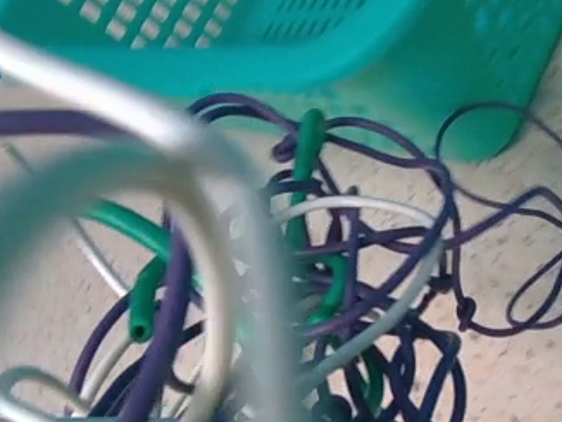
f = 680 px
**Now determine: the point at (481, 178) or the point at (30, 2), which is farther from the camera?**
The point at (30, 2).

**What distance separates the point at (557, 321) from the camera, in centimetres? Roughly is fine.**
20cm.

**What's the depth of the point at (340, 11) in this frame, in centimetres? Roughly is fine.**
34cm.

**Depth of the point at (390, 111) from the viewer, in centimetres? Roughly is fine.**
20cm.

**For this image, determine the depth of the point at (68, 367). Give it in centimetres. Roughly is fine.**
37cm.

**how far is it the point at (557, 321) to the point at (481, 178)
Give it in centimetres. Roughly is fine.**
7cm.

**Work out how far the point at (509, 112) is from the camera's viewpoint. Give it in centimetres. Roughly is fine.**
23cm.

